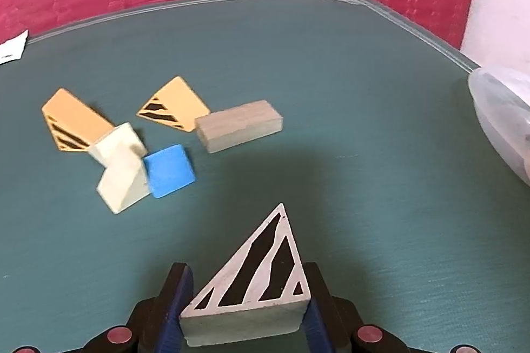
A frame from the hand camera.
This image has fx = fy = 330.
(1) Tell me how wide the blue block located at [169, 168] is.
(A) 9.7 cm
(B) 5.3 cm
(C) 2.9 cm
(D) 1.6 cm
Solution: C
